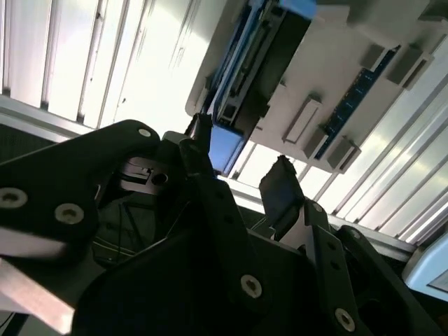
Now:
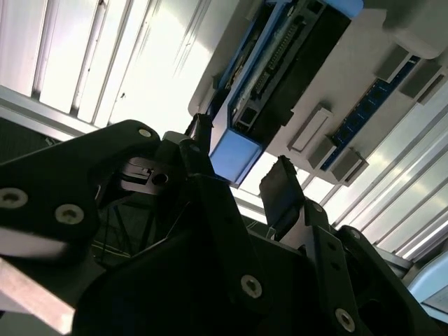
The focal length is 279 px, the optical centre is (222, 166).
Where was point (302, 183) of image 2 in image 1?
[299, 174]
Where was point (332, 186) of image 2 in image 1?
[330, 175]
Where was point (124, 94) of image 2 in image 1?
[125, 99]
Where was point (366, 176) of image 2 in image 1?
[362, 163]
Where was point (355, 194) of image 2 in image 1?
[353, 180]
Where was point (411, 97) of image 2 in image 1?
[396, 84]
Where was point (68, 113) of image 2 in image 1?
[75, 121]
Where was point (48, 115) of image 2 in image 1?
[57, 124]
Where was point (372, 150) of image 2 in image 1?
[365, 137]
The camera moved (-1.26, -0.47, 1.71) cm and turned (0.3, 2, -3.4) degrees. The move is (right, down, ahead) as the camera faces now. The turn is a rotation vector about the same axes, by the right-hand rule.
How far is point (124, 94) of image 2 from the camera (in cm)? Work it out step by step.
Same point in image 1: (125, 99)
Lens distortion: small
Without the rotation = (125, 99) rotated by (-0.3, -2, 3.4) degrees = (118, 94)
Disparity in x = 118 − 124 = -6 px, too small to triangulate
Depth ≈ 28.9 cm
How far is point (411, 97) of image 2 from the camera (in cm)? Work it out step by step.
Same point in image 1: (396, 84)
Lens distortion: small
Without the rotation = (396, 84) rotated by (-0.3, -2, 3.4) degrees = (387, 97)
Disparity in x = 387 − 411 = -24 px
Pixels from centre = 387 − 222 = 165 px
Depth = (focal length × move right − pixels from centre × move ahead) / disparity = (279 × (-1.26) − 165 × 1.71) / (-24) = (-351.54 − 282.15) / (-24) = -633.69 / (-24) = 26.4 cm
